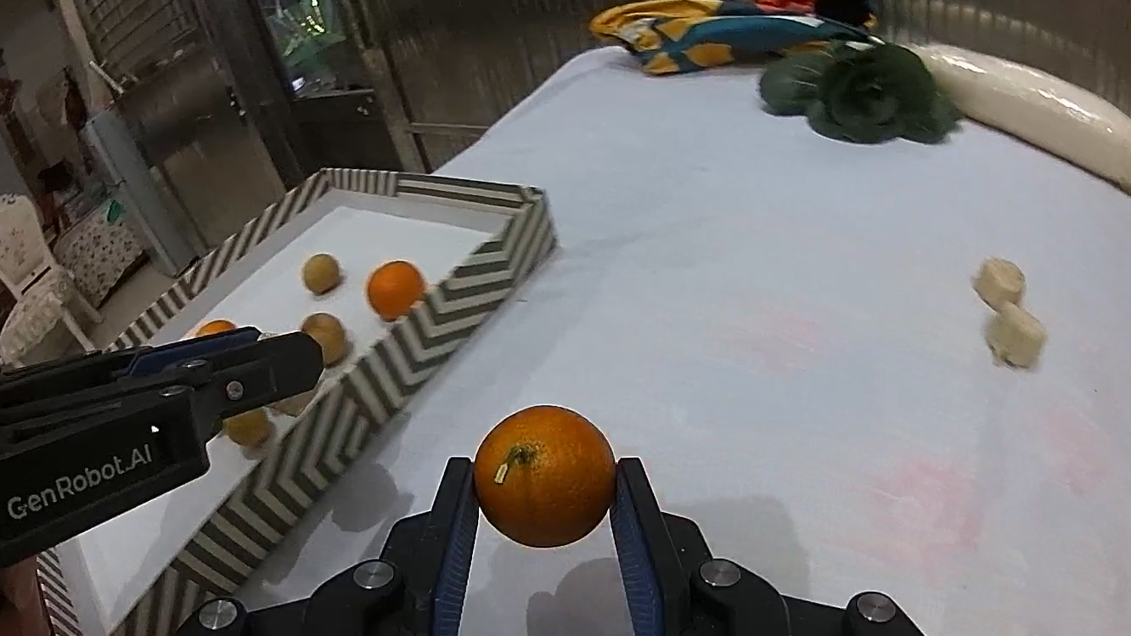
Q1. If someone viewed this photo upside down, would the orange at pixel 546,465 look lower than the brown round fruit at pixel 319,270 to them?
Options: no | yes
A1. no

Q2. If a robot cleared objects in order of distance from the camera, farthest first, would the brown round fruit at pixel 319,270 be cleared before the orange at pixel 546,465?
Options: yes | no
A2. yes

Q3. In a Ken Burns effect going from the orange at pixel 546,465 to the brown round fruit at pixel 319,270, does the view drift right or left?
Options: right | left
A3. left

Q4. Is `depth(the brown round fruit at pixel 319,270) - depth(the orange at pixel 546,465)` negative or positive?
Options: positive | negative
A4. positive

